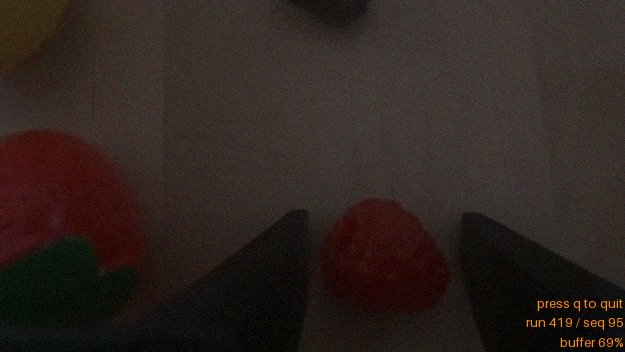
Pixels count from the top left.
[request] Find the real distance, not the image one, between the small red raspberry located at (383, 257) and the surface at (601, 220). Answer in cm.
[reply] 5.7
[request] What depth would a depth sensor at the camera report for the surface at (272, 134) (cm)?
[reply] 11.7
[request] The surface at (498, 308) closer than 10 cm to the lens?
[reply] yes
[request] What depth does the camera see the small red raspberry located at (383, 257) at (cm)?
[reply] 9.4
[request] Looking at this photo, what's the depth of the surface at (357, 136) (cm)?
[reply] 11.5
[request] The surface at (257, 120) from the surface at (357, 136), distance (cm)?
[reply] 2.5
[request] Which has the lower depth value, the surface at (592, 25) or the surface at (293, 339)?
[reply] surface at (293, 339)
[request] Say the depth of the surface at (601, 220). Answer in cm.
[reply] 10.8
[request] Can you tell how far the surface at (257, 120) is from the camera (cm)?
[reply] 11.7
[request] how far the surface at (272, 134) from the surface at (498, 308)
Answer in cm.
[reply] 6.5
